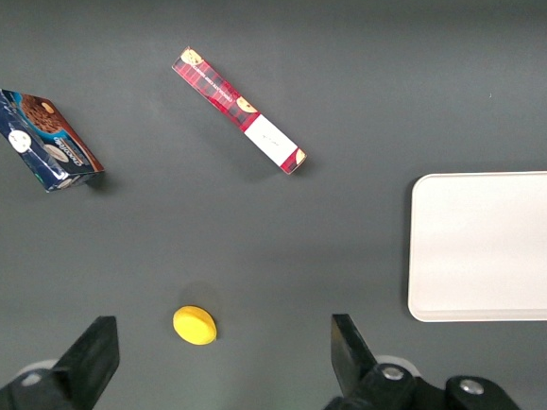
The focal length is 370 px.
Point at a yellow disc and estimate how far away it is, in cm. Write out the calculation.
Location: (196, 324)
Edges: (173, 325), (216, 325)
Size in pixels = 216 − 173 = 43 px
Physical size ≈ 7.5 cm
Distance = focal length × physical size / size in pixels = 370 × 7.5 / 43 = 64.5 cm
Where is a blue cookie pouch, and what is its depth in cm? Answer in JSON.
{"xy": [41, 139], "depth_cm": 50.1}
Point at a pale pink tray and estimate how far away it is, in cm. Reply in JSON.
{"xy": [482, 245], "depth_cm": 62.8}
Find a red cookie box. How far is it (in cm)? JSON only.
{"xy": [238, 111], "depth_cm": 52.6}
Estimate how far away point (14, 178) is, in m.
0.637
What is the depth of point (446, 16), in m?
0.576
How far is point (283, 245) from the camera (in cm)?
64.1
